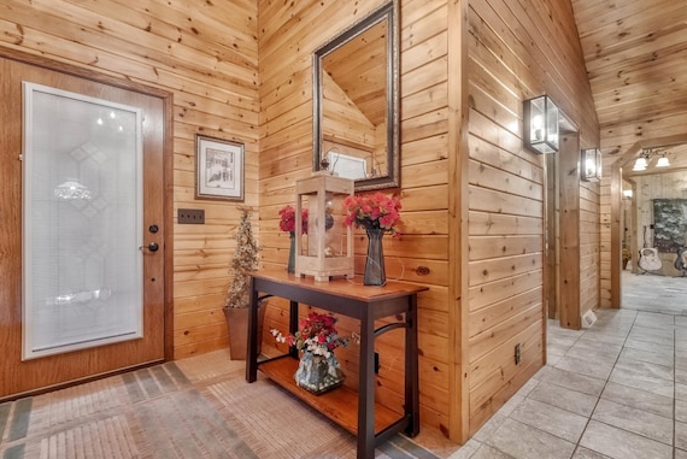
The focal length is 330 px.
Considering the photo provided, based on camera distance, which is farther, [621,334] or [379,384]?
[621,334]

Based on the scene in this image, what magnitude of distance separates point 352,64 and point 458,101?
919mm

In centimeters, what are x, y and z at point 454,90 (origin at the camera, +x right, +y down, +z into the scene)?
(54, -67, 162)

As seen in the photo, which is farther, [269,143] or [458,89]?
[269,143]

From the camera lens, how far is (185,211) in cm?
267

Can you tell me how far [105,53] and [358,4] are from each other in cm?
181

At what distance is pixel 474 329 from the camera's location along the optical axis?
172 centimetres

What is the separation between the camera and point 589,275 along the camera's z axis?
4.09 metres

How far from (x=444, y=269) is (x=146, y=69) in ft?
8.56

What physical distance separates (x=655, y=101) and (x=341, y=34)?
407cm

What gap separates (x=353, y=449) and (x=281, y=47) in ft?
9.81

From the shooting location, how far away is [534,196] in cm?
248

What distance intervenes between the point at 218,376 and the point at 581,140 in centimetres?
428

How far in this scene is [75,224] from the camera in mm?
2192

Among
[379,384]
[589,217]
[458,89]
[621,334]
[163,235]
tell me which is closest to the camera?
[458,89]

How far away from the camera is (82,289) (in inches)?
87.4

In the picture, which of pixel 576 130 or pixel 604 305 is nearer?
pixel 576 130

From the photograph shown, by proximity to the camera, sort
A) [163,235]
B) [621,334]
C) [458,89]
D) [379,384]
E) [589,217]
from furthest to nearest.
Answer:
[589,217]
[621,334]
[163,235]
[379,384]
[458,89]

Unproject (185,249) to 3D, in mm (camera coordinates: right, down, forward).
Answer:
(-1291, 169, 2677)

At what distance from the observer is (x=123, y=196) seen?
238cm

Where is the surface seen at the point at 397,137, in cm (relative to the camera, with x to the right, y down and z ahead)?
(29, -51, 185)

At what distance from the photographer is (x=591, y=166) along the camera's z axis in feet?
12.0

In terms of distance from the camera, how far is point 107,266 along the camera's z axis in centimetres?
232
